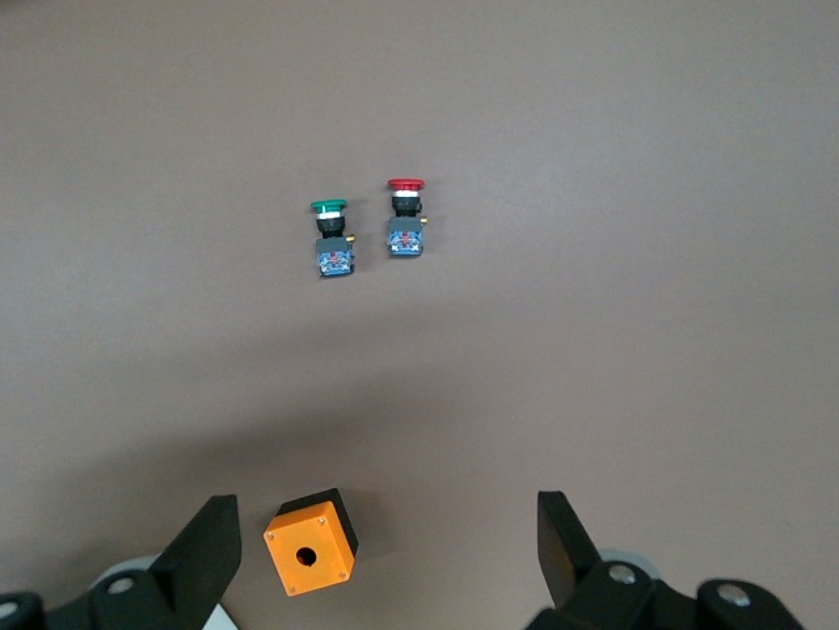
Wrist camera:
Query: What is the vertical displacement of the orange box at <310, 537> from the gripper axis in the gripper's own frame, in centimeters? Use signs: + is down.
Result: 21.4
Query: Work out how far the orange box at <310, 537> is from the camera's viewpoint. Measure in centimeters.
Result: 53.2
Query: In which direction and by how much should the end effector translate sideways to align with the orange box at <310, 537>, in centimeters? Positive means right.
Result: -10.5
